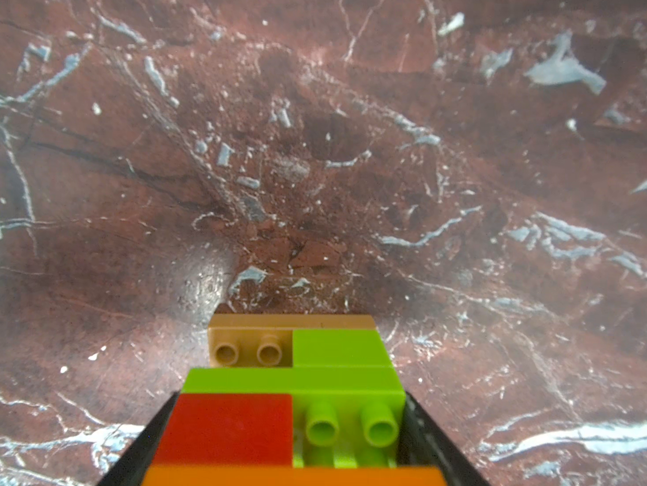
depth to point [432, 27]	9.6 cm.
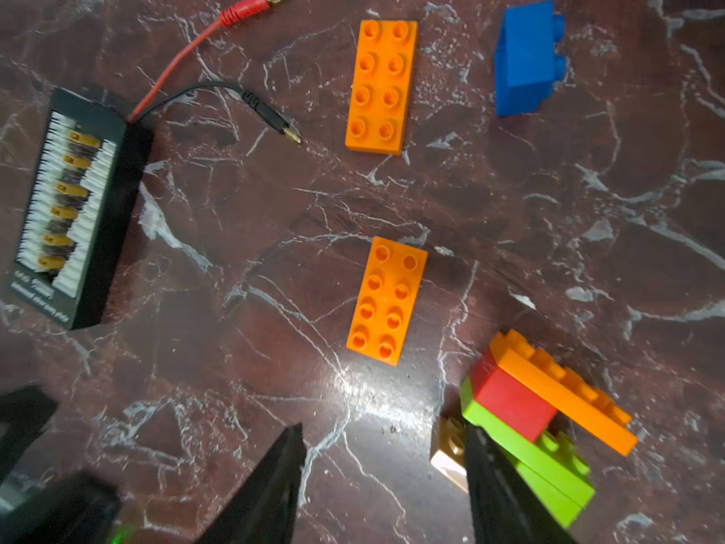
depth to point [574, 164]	15.2 cm.
